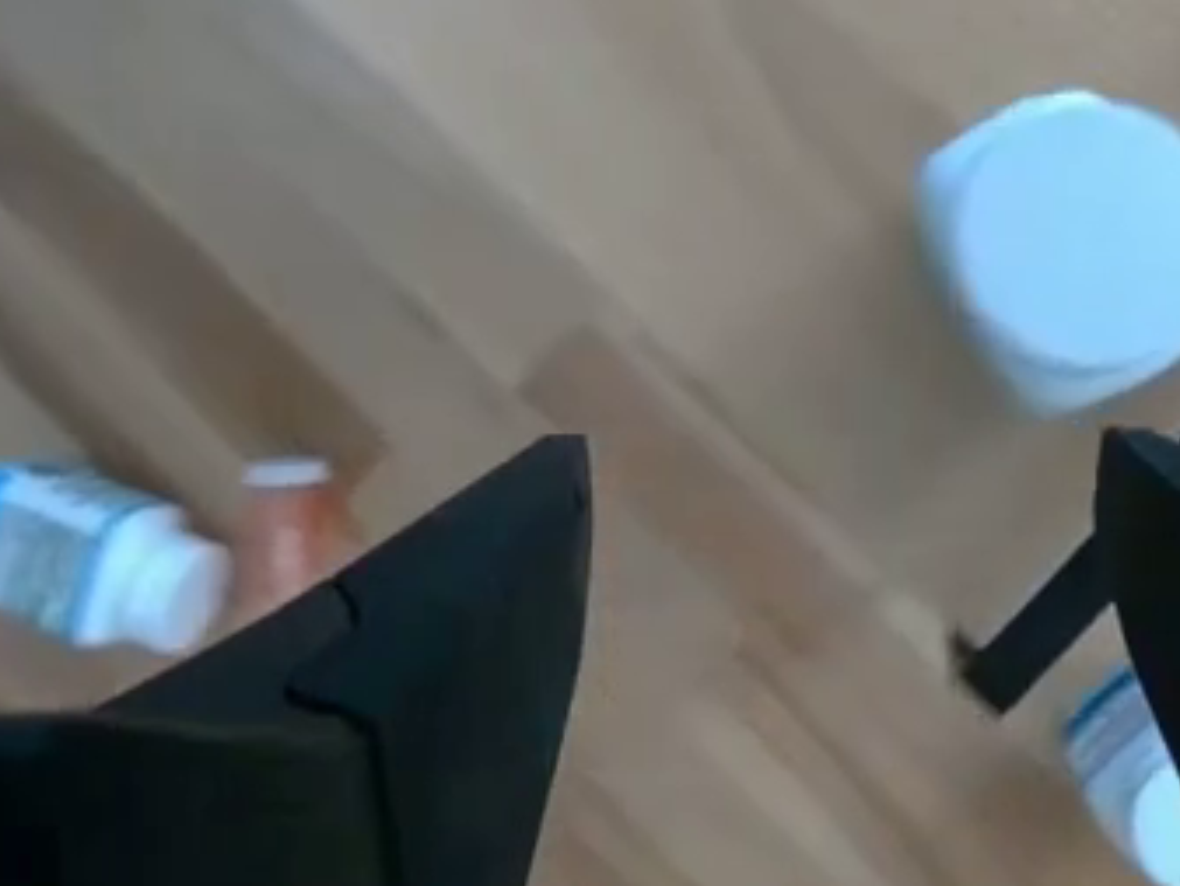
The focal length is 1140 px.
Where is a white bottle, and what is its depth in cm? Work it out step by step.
Location: (82, 558)
Endpoints: (63, 639), (120, 485)
Size in pixels = sqrt((120 - 63)^2 + (639 - 485)^2) = 164 px
True size ≈ 5.4 cm
Depth = focal length * true size / size in pixels = 1140 * 5.4 / 164 = 37.5 cm
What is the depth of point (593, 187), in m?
0.259
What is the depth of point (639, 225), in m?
0.257
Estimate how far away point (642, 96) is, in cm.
26.0
